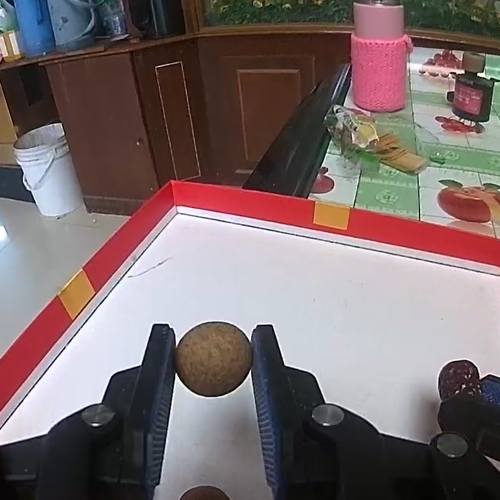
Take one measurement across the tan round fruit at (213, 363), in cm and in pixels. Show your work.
Physical size: about 2.1 cm
Edges: (213, 321), (213, 396)
Size in pixels = 396 - 321 = 75 px
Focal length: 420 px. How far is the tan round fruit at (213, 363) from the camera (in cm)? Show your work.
Distance = focal length * physical size / size in pixels = 420 * 2.1 / 75 = 11.8 cm
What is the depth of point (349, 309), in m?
0.231
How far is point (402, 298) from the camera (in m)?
0.233
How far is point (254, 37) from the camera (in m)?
1.300
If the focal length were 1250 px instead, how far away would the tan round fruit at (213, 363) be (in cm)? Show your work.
Distance = focal length * physical size / size in pixels = 1250 * 2.1 / 75 = 35.0 cm
